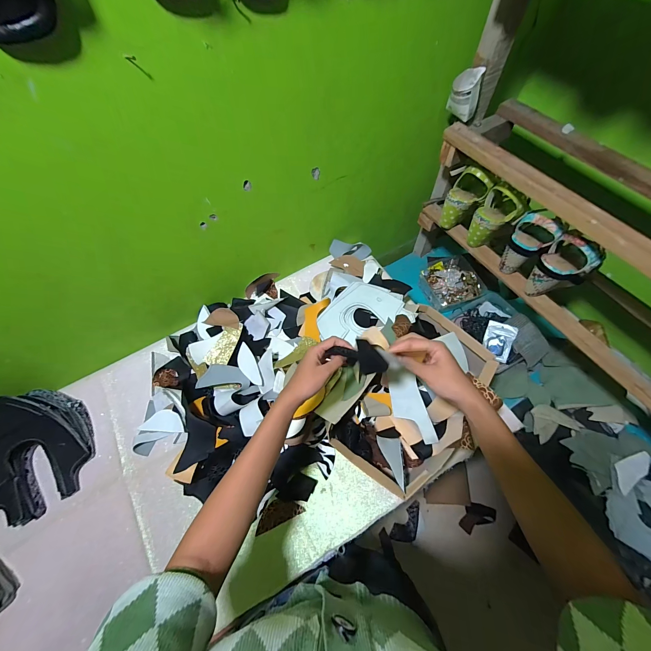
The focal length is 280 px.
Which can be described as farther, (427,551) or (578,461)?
(427,551)

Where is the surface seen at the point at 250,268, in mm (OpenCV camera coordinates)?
(-194, -146, 730)

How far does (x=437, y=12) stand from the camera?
1.586 feet

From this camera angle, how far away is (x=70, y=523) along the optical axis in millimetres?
570

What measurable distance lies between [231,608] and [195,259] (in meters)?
0.670

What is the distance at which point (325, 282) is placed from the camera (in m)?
0.800

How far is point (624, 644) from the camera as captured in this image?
0.747ft

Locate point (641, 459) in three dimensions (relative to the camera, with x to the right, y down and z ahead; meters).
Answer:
(0.735, 0.313, 0.660)

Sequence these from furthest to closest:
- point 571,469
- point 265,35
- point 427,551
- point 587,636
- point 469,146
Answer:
point 427,551 > point 571,469 > point 469,146 > point 265,35 > point 587,636

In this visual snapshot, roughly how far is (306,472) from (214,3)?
0.745m

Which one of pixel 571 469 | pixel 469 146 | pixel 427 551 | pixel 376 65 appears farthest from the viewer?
pixel 427 551

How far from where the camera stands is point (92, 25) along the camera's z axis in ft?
1.018

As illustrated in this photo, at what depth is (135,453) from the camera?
60.8 centimetres

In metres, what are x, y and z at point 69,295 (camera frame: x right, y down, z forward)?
(-0.497, -0.058, 0.550)

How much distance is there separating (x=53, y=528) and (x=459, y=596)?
127.7 centimetres

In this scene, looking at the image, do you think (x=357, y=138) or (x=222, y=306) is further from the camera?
(x=222, y=306)

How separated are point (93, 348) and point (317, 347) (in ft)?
1.948

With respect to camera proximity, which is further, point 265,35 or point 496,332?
point 496,332

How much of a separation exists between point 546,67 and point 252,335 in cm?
98.1

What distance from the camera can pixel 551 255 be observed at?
565 millimetres

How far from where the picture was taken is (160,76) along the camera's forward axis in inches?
14.66

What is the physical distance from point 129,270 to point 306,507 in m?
0.606

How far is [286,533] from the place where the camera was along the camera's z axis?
0.546m
